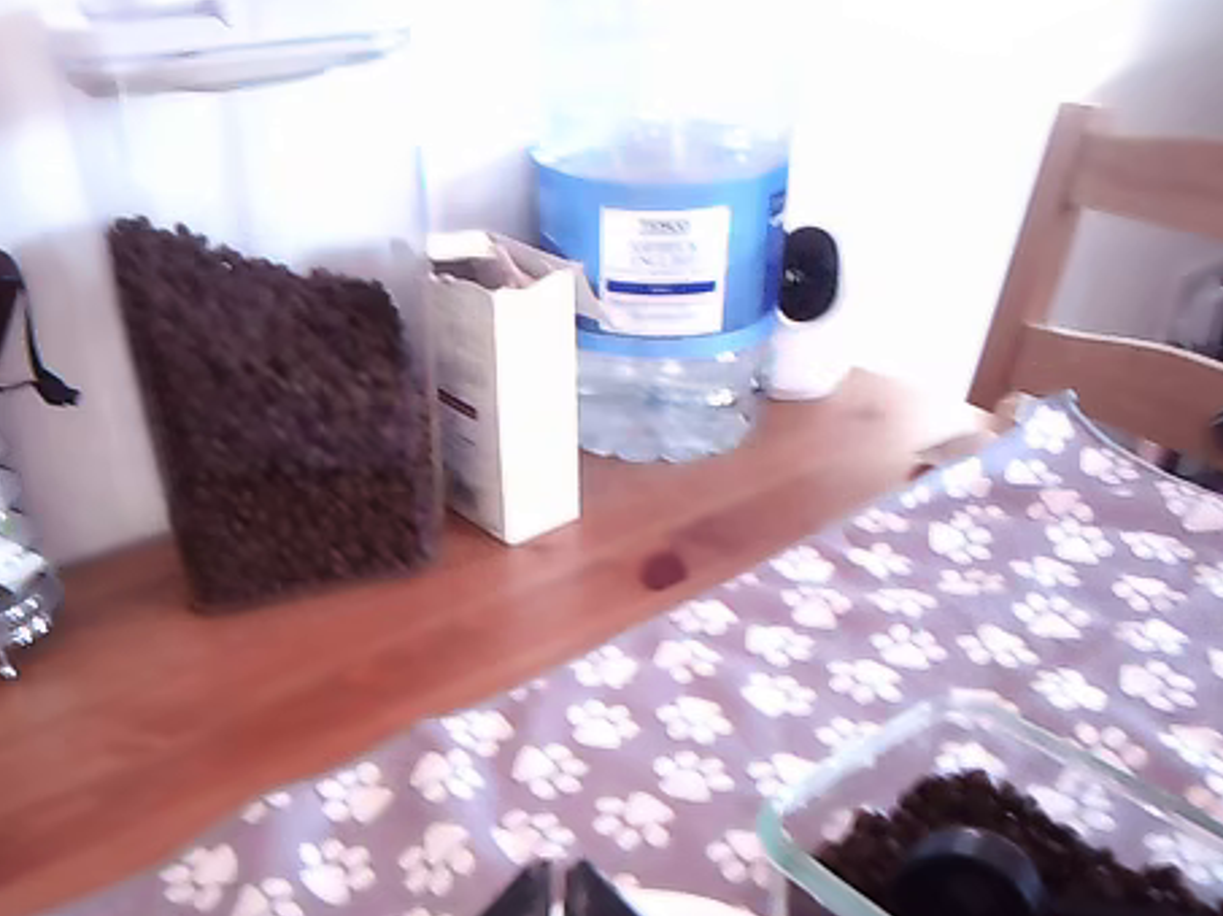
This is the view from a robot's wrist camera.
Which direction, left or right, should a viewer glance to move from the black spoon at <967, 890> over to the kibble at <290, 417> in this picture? Left
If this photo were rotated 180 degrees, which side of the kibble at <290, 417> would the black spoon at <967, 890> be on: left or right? Left
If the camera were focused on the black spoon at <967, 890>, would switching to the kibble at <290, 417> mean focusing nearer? No
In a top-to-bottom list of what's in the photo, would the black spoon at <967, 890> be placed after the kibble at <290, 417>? Yes
